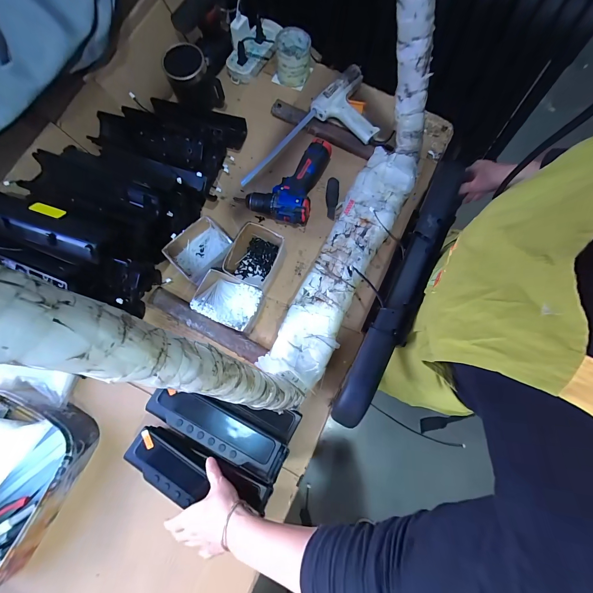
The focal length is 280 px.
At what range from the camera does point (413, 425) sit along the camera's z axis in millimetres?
1257

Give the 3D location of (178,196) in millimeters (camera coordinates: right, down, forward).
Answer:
(-244, -207, 574)

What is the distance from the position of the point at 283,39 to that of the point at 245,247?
0.57 meters

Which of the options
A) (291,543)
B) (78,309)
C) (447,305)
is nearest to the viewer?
(78,309)

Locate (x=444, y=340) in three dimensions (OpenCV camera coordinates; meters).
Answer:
(0.142, 0.043, 0.266)

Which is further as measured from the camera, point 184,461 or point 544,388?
point 184,461

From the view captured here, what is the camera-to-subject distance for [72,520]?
537mm

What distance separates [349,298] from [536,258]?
364mm

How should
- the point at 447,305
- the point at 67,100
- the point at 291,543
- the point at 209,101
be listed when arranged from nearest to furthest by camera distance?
the point at 447,305, the point at 291,543, the point at 67,100, the point at 209,101

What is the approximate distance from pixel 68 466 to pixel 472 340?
2.150ft

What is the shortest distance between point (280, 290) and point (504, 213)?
0.43m

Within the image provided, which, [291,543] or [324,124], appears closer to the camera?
[291,543]

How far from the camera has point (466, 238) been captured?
28.6 cm

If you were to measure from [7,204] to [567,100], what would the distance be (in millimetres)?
1384

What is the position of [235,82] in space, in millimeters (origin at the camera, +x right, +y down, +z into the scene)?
(-172, -602, 781)

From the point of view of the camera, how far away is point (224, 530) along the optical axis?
1.245ft

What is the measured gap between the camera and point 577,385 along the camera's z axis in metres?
0.17

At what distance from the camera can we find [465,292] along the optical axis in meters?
0.26

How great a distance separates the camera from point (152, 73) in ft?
2.33

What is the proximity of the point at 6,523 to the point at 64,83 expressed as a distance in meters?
0.85

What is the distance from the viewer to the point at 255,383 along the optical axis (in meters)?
0.36

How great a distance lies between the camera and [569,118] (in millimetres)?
838

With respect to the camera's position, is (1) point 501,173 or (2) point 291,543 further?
(1) point 501,173
